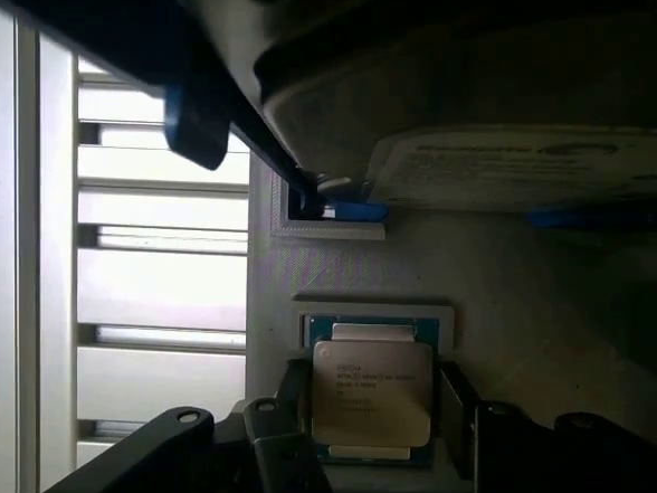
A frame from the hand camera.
Question: Estimate how far the cpu at 372,391 lies from pixel 203,456 in the physical scene.
Answer: 65 mm

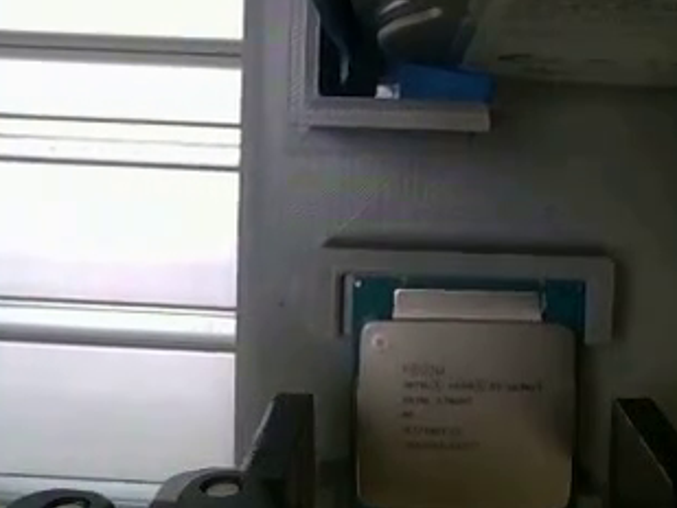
Question: Estimate how far pixel 215,458 lies from the cpu at 465,412 in the physical scene.
Answer: 59 mm

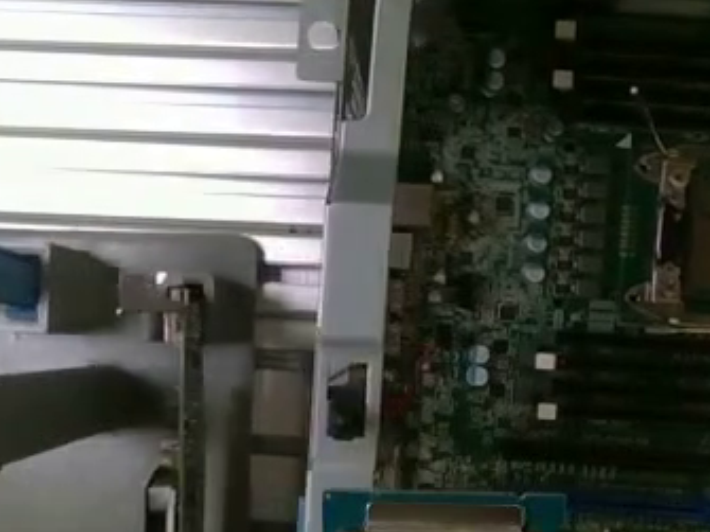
Question: Estimate how far pixel 566,276 lies from pixel 253,5 in the physical scene.
Answer: 188 mm

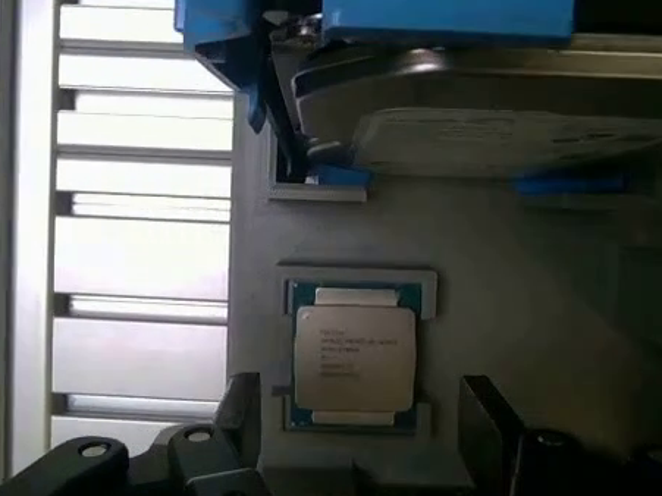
Question: Estimate how far the cpu at 353,360 lies from pixel 33,272 in the physical scene.
Answer: 128 mm

